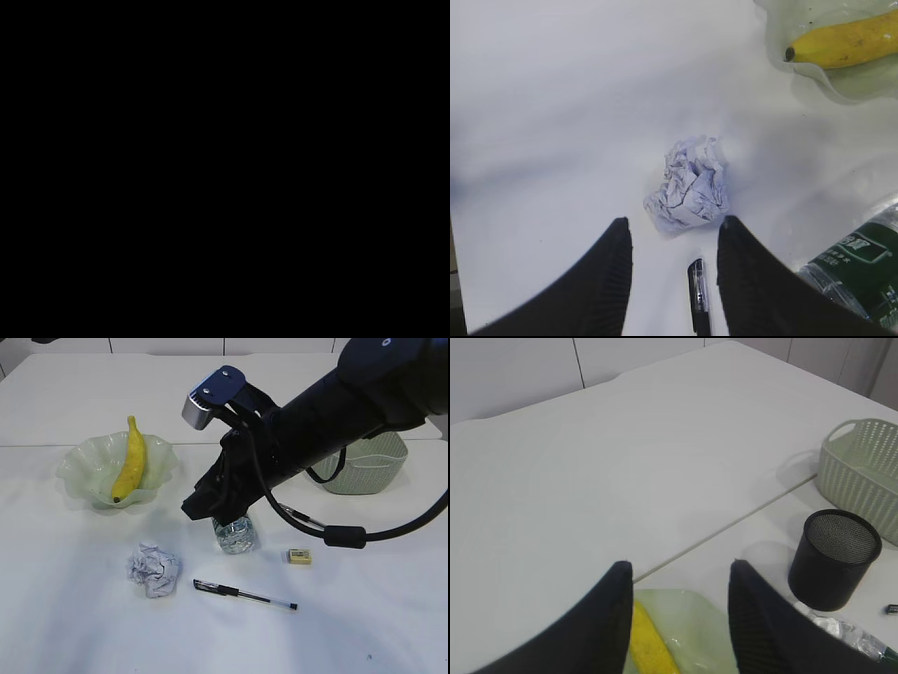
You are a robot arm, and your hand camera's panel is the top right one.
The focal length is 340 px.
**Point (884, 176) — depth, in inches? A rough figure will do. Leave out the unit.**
12

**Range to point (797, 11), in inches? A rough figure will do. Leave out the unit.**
15

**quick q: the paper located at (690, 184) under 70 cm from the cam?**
yes

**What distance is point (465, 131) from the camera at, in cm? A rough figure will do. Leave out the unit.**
35

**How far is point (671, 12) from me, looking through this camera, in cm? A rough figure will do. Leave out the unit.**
40

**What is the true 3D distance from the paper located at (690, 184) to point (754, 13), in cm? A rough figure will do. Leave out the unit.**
24

